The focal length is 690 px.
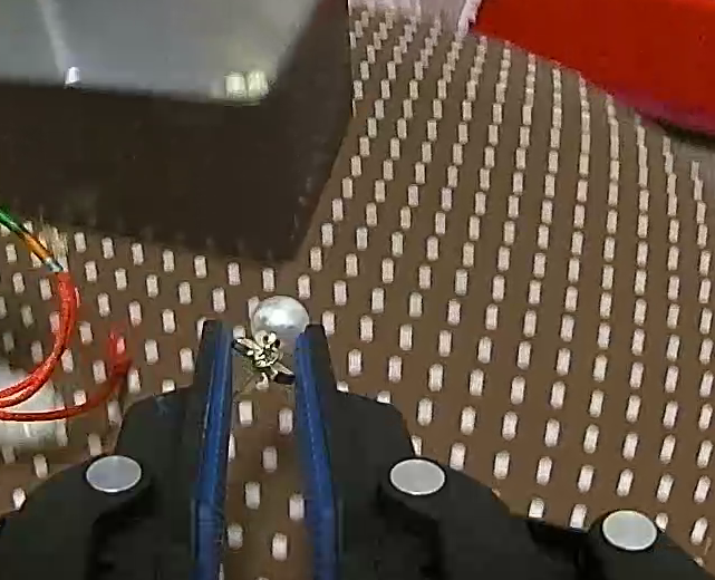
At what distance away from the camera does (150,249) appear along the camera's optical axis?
0.229 meters

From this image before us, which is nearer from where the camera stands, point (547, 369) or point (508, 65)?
point (547, 369)

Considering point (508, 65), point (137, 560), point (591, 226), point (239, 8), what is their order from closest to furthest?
point (137, 560) → point (239, 8) → point (591, 226) → point (508, 65)

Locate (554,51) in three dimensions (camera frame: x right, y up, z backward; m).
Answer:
(0.401, 0.451, -1.265)

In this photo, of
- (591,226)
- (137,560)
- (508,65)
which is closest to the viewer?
(137,560)

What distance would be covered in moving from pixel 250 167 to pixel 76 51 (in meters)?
0.068

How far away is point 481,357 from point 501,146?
93 millimetres

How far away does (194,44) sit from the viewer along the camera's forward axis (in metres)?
0.191

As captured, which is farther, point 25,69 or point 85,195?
point 85,195

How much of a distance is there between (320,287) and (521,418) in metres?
0.076

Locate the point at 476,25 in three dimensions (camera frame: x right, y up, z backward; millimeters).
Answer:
(248, 513, -1283)

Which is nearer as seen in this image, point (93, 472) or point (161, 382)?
point (93, 472)

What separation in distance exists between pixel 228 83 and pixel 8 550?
14.0 centimetres

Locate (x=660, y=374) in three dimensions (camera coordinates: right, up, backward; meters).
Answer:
(0.092, -0.028, -0.195)

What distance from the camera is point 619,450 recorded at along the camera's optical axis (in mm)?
180

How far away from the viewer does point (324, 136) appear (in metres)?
0.233

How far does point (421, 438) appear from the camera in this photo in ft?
0.605

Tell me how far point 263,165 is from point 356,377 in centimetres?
6.6

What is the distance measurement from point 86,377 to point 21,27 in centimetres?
12.3

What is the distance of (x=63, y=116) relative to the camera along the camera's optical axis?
19.1 cm

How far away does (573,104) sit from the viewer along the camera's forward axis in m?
0.271

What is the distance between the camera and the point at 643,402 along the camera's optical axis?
0.621ft

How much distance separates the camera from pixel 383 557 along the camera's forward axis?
78 millimetres
